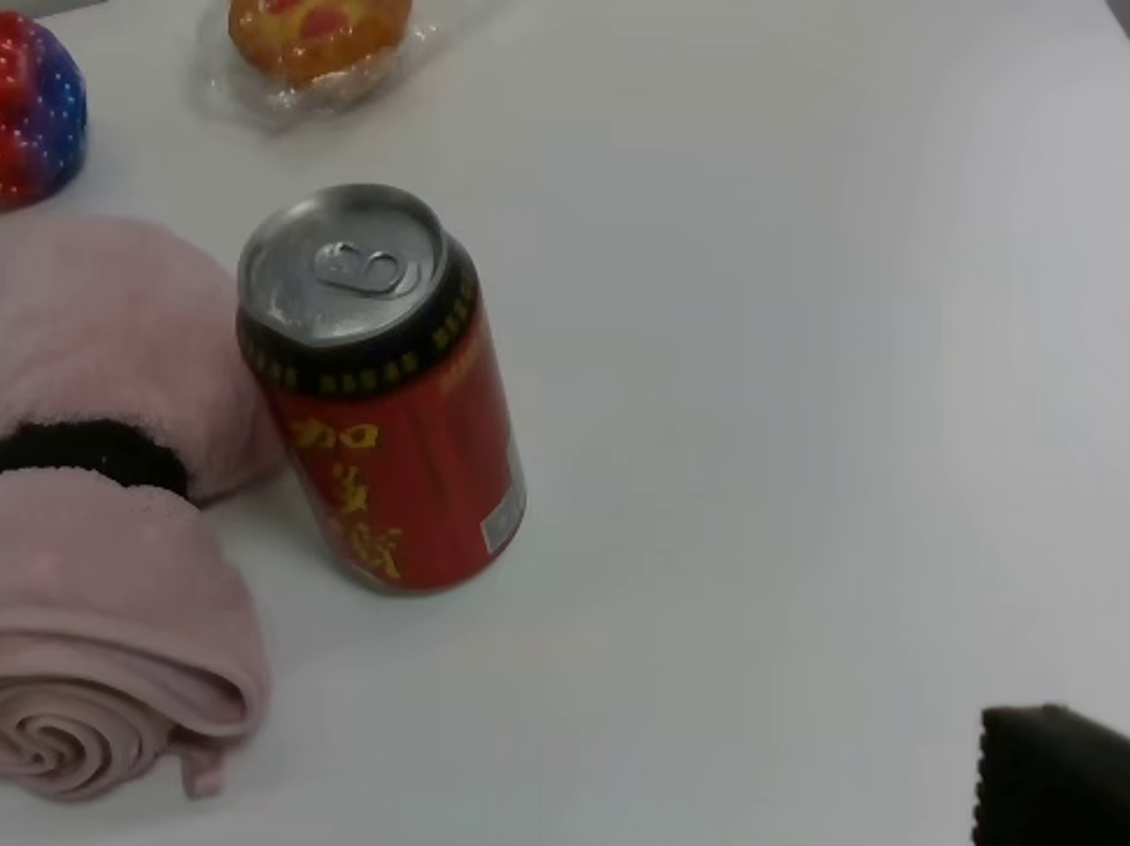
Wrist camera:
- How much is the width of the red can, in cm? Number only.
= 5.3
- From the camera, how far is the red can, in cm? Number only.
= 31.0
